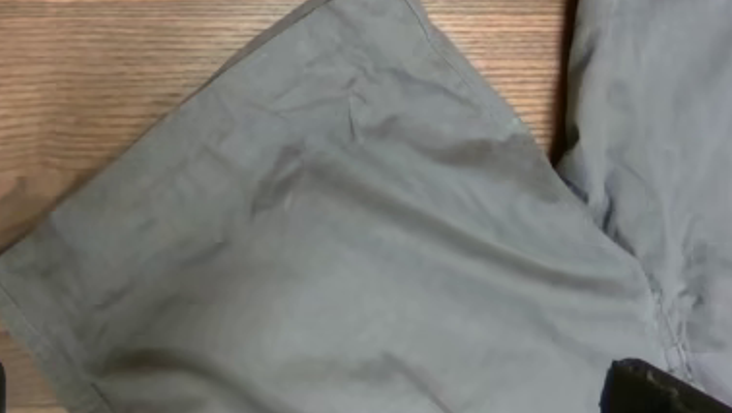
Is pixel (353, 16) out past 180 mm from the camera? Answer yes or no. Yes
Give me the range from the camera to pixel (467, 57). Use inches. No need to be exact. 14 in
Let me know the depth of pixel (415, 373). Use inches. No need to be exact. 15 in
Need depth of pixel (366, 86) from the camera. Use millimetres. 348 mm
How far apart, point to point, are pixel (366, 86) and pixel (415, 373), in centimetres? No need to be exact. 16 cm
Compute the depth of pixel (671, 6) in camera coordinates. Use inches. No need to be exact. 15 in
